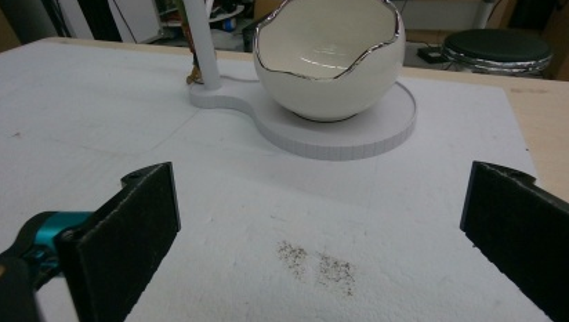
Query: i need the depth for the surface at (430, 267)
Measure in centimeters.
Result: I'd estimate 18.0 centimeters.
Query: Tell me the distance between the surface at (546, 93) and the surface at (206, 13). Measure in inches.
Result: Close to 16.7 inches.
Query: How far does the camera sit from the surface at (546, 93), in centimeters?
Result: 37.7 centimeters or so.
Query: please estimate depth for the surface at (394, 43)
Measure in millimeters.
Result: Close to 228 millimeters.
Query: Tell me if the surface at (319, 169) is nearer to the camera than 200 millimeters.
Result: no
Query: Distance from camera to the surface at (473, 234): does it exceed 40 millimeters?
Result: yes
